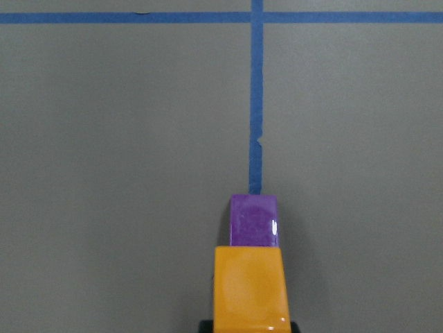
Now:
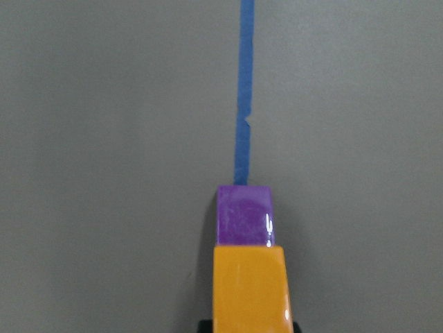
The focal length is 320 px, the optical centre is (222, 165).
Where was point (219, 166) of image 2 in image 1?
[235, 181]
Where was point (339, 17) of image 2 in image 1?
[339, 47]
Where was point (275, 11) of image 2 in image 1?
[282, 43]
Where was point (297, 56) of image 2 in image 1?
[302, 83]
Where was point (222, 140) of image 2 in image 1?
[237, 159]
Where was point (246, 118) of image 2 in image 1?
[258, 140]
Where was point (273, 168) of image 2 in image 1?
[282, 183]
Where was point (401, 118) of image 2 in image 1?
[397, 136]
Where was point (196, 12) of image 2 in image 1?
[212, 47]
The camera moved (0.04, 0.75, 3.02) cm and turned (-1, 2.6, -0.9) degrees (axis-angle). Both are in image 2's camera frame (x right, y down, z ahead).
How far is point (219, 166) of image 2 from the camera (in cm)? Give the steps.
In image 1: (235, 181)
Lens distortion: small
Corrected for the turn = (235, 181) rotated by (1, -2.6, 0.9) degrees = (220, 175)
Shift in y = 175 - 166 = 9 px, too small to triangulate
Estimated depth ~ 20.4 cm
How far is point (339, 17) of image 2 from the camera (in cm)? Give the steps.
In image 1: (339, 47)
Lens distortion: small
Corrected for the turn = (339, 47) rotated by (1, -2.6, 0.9) degrees = (325, 44)
Shift in y = 44 - 17 = 27 px
Pixels from centre = 44 - 165 = -121 px
Depth = (focal length * move down - pixels from centre * move ahead) / shift = (320 * 0.75 - (-121) * 3.02) / 27 = (240 - (-365.42)) / 27 = 605.42 / 27 = 22.4 cm
